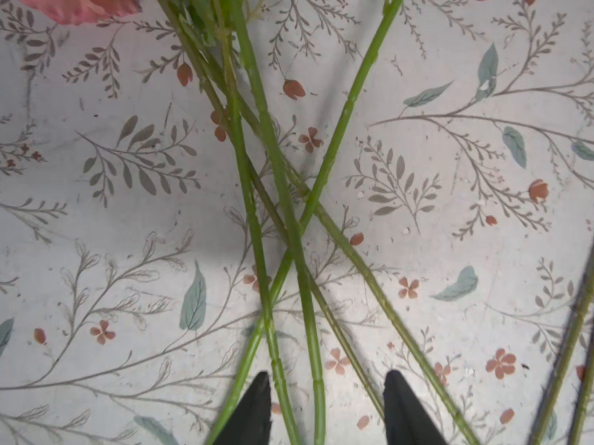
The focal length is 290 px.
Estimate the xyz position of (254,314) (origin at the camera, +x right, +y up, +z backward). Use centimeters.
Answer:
(-2.2, -4.7, -16.2)

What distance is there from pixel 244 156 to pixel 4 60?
130mm

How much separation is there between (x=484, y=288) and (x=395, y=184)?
74 millimetres

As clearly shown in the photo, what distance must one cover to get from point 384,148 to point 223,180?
8.8 centimetres

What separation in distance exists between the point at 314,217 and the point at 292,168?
2.7 cm

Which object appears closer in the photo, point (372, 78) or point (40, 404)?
point (372, 78)

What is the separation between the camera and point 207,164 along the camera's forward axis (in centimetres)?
16.0

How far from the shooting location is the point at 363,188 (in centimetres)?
15.5

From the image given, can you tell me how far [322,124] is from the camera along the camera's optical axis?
0.155m

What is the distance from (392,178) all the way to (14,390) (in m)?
0.231

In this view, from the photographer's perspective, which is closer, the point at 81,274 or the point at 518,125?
the point at 518,125

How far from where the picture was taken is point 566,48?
143 millimetres

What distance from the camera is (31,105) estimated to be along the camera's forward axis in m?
0.165

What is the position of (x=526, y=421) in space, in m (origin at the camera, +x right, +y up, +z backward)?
(0.133, -0.108, -0.154)

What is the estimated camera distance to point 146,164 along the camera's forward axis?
0.163 m

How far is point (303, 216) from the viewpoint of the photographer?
5.84 inches

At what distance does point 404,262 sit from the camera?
0.155 m

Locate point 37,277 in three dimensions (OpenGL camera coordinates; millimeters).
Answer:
(-136, -27, -170)

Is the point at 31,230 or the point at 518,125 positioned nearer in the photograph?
the point at 518,125

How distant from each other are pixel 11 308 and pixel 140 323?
0.068m

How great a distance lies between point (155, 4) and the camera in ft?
0.520
